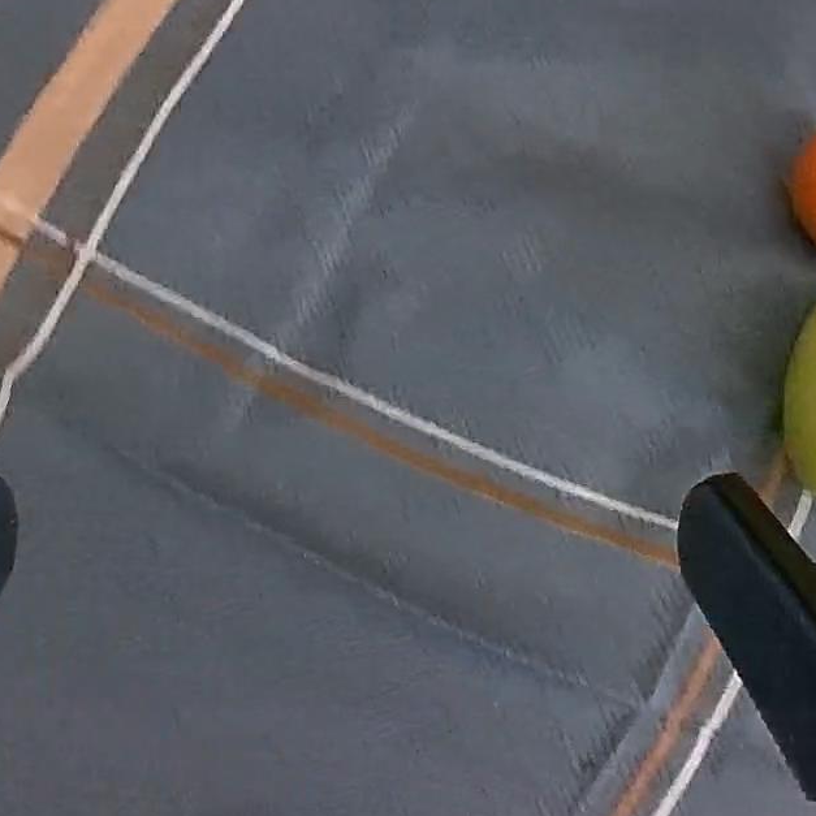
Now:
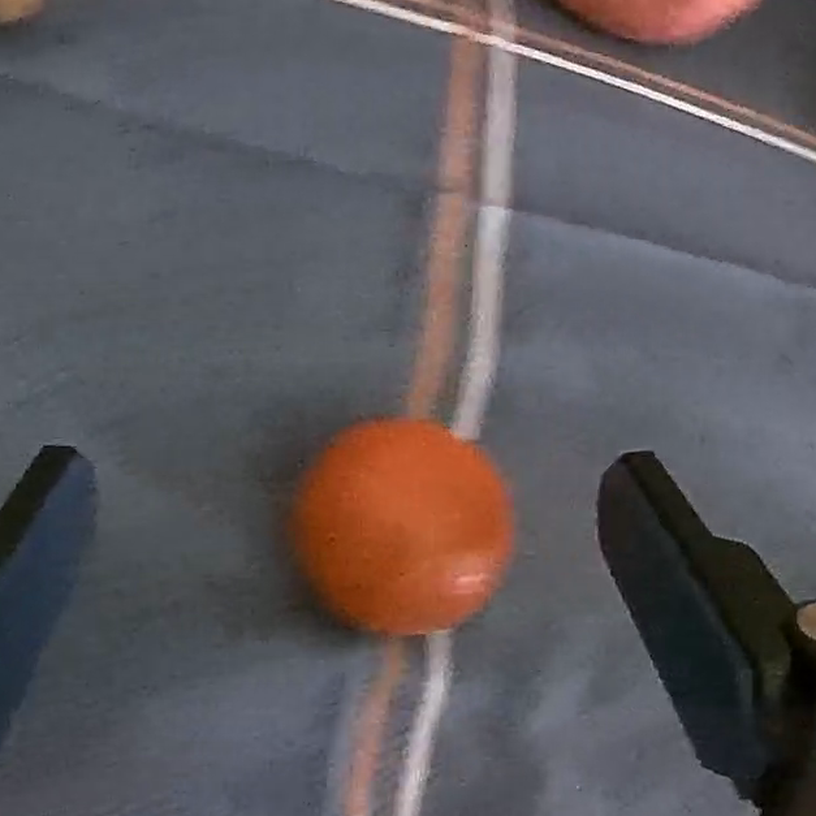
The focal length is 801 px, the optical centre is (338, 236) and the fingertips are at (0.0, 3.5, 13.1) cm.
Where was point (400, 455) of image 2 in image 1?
out of view
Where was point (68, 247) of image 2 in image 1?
[648, 5]
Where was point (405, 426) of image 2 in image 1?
out of view
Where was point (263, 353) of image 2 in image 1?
[769, 86]
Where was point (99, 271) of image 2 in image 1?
[668, 21]
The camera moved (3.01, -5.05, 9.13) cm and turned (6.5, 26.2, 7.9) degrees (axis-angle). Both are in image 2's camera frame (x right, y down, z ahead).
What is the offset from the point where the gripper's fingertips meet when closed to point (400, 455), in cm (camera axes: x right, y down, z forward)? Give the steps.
Match in image 1: out of view, so can't triangulate
Depth by eye: about 12.3 cm
Right of the camera = (x - centre x) * depth / focal length = (400 - 338) * 12.3 / 801 = 1.0 cm
Down from the camera = (y - centre y) * depth / focal length = (455 - 236) * 12.3 / 801 = 3.4 cm
From the fingertips = (right, down, depth) - fingertips = (1.0, 3.4, 12.3) - (0.0, 3.5, 13.1) = (1.0, -0.1, -0.8) cm
Is that point where the fingertips would close? yes
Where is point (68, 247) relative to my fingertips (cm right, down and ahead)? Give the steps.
Match in image 1: (648, 5)
Lens distortion: too large to triangulate
Depth by eye: about 15.2 cm
Right of the camera: about -5.3 cm
Down from the camera: about 0.2 cm
From the fingertips = (right, down, depth) - fingertips = (-5.3, 0.2, 15.2) - (0.0, 3.5, 13.1) = (-5.3, -3.3, 2.1) cm
Is that point where the fingertips would close? no
